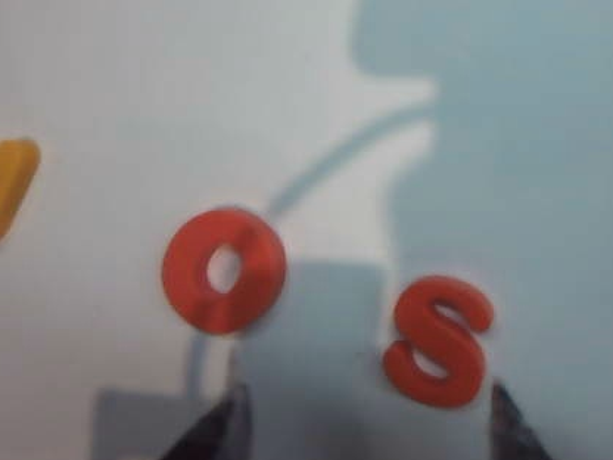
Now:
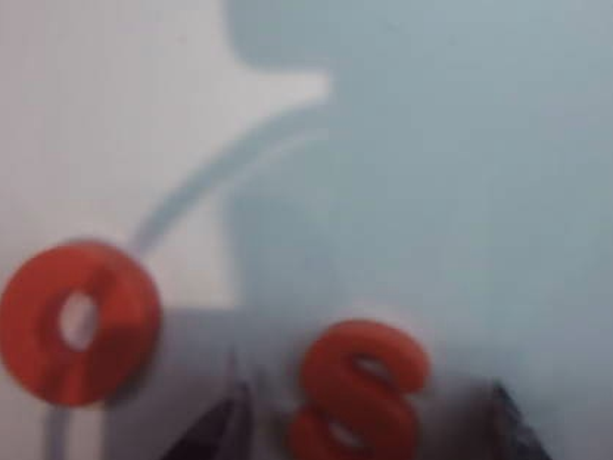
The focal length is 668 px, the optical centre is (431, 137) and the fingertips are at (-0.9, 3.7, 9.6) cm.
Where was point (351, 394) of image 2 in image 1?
[434, 331]
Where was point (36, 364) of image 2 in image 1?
[190, 300]
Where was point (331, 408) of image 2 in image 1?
[418, 343]
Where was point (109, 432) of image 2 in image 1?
[239, 357]
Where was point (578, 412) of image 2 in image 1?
out of view
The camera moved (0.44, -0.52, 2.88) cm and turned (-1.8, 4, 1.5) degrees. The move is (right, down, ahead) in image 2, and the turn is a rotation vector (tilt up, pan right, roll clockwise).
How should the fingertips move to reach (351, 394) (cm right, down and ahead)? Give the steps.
In image 1: (434, 331)
Lens distortion: small
Corrected for the turn = (434, 331) rotated by (1.8, -4, -1.5) degrees = (392, 309)
Disparity in y = 309 - 394 = -85 px
Pixels from centre = 309 - 137 = 172 px
Depth = (focal length * move down - pixels from centre * move ahead) / disparity = (668 * (-0.52) - 172 * 2.88) / (-85) = (-347.36 - 495.36) / (-85) = -842.72 / (-85) = 9.9 cm
Right of the camera = (x - centre x) * depth / focal length = (351 - 431) * 9.9 / 668 = -1.2 cm
Down from the camera = (y - centre y) * depth / focal length = (394 - 137) * 9.9 / 668 = 3.8 cm
From the fingertips = (right, down, depth) - fingertips = (-1.2, 3.8, 9.9) - (-0.9, 3.7, 9.6) = (-0.3, 0.1, 0.3) cm
Would the fingertips close on that exact spot? yes
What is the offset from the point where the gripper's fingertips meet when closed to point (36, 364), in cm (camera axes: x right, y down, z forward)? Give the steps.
In image 1: (190, 300)
Lens distortion: small
Corrected for the turn = (190, 300) rotated by (1.8, -4, -1.5) degrees = (142, 289)
Disparity in x = 142 - 36 = 106 px
Pixels from centre = 142 - 431 = -289 px
Depth = (focal length * move right - pixels from centre * move ahead) / disparity = (668 * 0.44 - (-289) * 2.88) / 106 = (293.92 - (-832.32)) / 106 = 1126.24 / 106 = 10.6 cm
Right of the camera = (x - centre x) * depth / focal length = (36 - 431) * 10.6 / 668 = -6.3 cm
Down from the camera = (y - centre y) * depth / focal length = (364 - 137) * 10.6 / 668 = 3.6 cm
From the fingertips = (right, down, depth) - fingertips = (-6.3, 3.6, 10.6) - (-0.9, 3.7, 9.6) = (-5.4, -0.1, 1.0) cm
Would the fingertips close on that exact spot? no
